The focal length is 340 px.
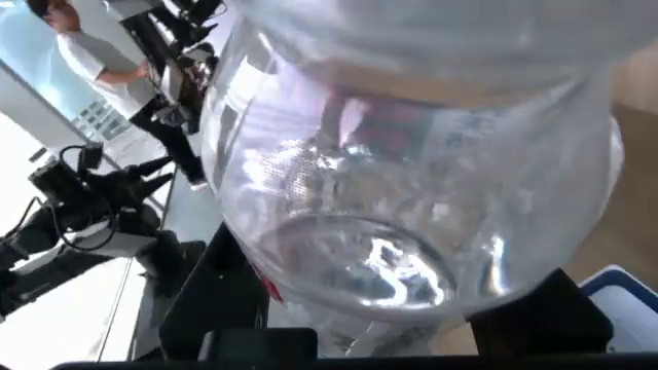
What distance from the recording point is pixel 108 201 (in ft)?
2.10

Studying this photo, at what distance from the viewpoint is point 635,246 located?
1.264 feet

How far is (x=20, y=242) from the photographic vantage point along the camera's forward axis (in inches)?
23.44

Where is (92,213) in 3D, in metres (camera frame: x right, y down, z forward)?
(-0.439, 0.054, 0.630)

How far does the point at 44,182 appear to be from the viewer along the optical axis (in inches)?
23.10

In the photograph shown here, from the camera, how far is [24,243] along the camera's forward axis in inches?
23.54

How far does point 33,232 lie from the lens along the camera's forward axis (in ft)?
1.96

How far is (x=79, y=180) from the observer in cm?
62.2

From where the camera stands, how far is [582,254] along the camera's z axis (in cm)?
40.6

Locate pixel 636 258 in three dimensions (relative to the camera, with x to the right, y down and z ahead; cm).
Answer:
(35.1, 8.4, 37.5)

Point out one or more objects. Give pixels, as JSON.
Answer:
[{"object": "scanner", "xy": [627, 293]}]
